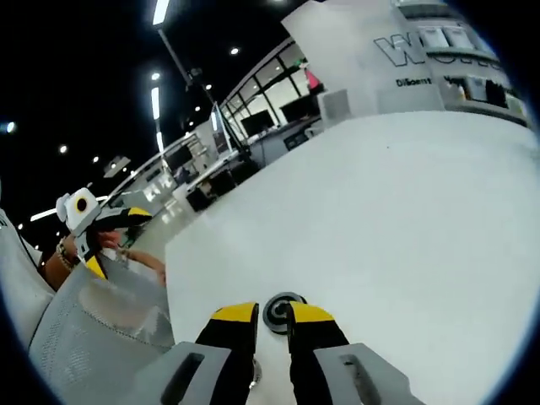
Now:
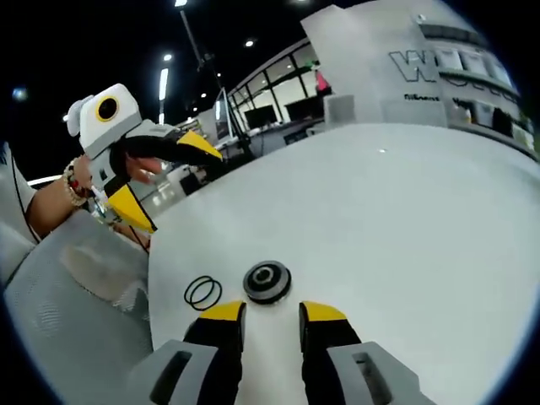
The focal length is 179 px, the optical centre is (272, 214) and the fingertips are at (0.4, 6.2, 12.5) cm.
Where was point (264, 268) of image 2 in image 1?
[281, 302]
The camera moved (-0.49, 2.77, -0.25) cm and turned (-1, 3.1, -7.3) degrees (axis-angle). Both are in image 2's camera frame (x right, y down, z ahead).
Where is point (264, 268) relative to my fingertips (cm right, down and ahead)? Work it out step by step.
Same point in image 1: (281, 302)
Lens distortion: too large to triangulate
Depth by eye ≈ 15.5 cm
Right of the camera ≈ -0.7 cm
Down from the camera ≈ 4.9 cm
Offset = (right, down, depth) - fingertips = (-0.7, 4.9, 15.5) - (0.4, 6.2, 12.5) = (-1.1, -1.3, 3.0) cm
Between the fingers? no
